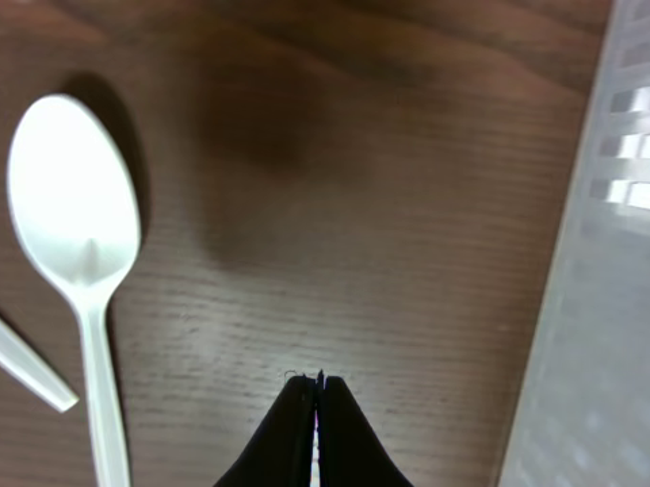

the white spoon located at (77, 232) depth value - 142 mm
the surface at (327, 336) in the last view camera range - 165 mm
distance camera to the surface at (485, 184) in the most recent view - 160 mm
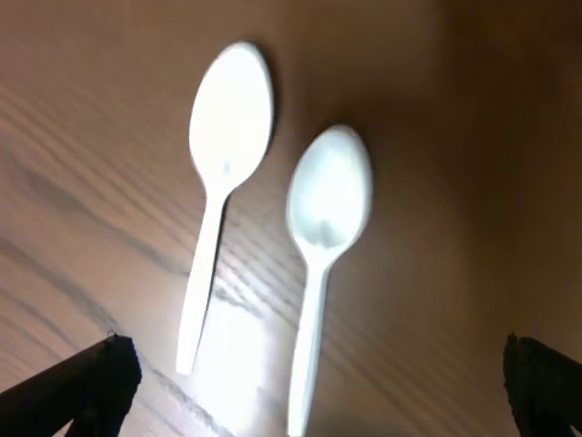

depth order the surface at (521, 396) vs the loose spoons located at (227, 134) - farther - the loose spoons located at (227, 134)
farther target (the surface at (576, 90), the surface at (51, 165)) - the surface at (51, 165)
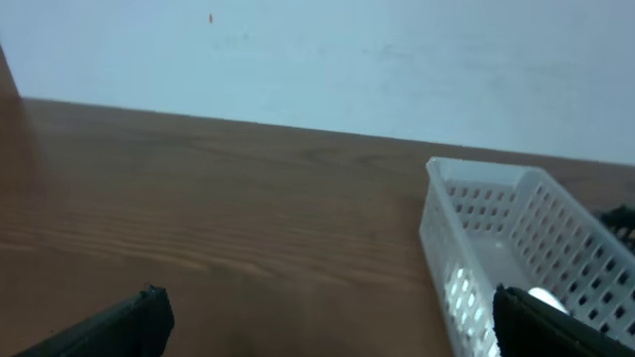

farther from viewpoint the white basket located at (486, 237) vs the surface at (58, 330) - the white basket located at (486, 237)
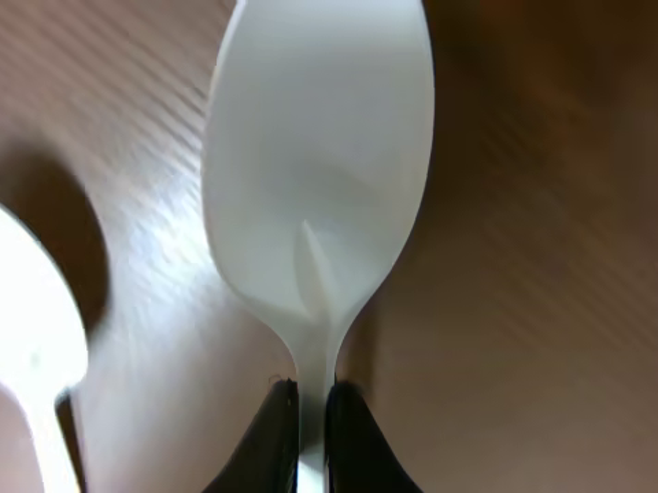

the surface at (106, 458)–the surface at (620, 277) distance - 165 mm
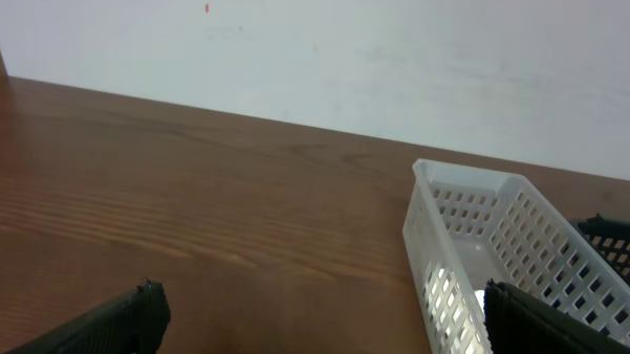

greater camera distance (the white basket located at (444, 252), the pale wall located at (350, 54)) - the pale wall
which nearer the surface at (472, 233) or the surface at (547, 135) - the surface at (472, 233)
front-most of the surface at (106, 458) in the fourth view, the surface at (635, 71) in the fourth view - the surface at (635, 71) in the fourth view
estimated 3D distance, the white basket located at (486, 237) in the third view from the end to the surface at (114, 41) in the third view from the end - 621 mm
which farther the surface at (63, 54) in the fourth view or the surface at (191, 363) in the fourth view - the surface at (191, 363) in the fourth view
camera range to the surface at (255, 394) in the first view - 166 mm
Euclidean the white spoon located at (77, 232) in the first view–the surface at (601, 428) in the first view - 221 mm
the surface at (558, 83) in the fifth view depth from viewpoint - 538 mm
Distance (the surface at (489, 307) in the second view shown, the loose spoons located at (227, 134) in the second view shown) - 159 mm
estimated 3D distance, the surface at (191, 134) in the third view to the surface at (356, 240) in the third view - 332 mm
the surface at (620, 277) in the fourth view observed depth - 115 mm
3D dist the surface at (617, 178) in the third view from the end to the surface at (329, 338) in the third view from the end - 593 mm
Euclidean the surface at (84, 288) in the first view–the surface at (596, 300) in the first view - 191 mm
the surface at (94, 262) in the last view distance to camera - 297 mm
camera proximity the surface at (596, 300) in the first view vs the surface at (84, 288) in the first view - the surface at (84, 288) in the first view
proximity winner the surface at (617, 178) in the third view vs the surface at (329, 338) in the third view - the surface at (329, 338) in the third view
